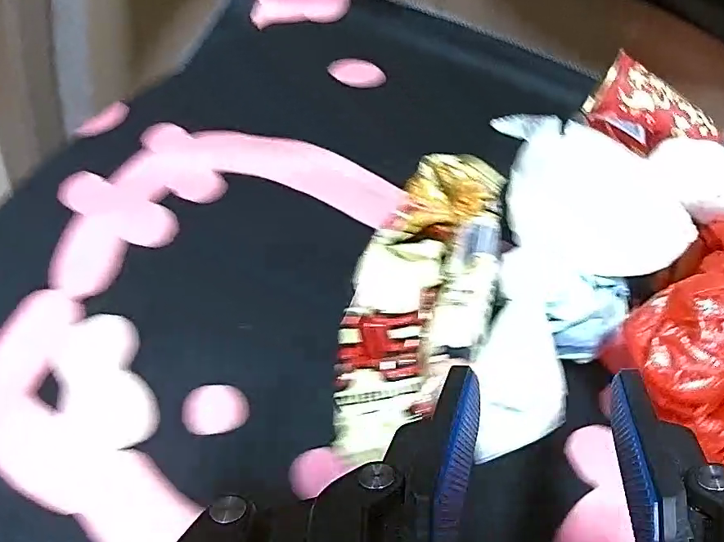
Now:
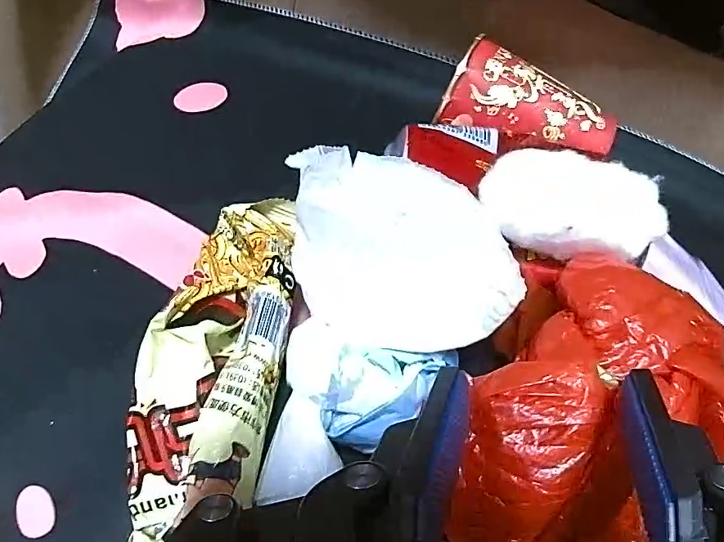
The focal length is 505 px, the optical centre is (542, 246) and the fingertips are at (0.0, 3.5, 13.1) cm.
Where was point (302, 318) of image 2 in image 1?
[509, 247]
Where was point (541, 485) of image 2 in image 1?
out of view
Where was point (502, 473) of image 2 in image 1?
[698, 353]
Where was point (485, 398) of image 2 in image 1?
[687, 297]
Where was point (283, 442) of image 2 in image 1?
[501, 342]
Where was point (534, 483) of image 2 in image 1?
[720, 361]
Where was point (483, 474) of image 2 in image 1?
[681, 353]
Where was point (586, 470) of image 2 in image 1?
out of view
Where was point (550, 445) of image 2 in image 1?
out of view
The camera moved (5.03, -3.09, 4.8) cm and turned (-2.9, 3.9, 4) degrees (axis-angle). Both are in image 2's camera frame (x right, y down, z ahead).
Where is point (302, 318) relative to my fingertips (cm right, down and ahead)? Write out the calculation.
Same point in image 1: (509, 247)
Lens distortion: too large to triangulate
Estimated depth ≈ 14.7 cm
Right of the camera ≈ -7.7 cm
Down from the camera ≈ 2.3 cm
From the fingertips = (right, down, depth) - fingertips = (-7.7, 2.3, 14.7) - (0.0, 3.5, 13.1) = (-7.7, -1.2, 1.6) cm
Between the fingers? no
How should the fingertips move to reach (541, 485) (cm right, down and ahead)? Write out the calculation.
Same point in image 1: out of view, so can't triangulate
Estimated depth ≈ 11.1 cm
Right of the camera ≈ 0.0 cm
Down from the camera ≈ 5.7 cm
From the fingertips = (right, down, depth) - fingertips = (0.0, 5.7, 11.1) - (0.0, 3.5, 13.1) = (0.0, 2.2, -2.0) cm
Between the fingers? maybe
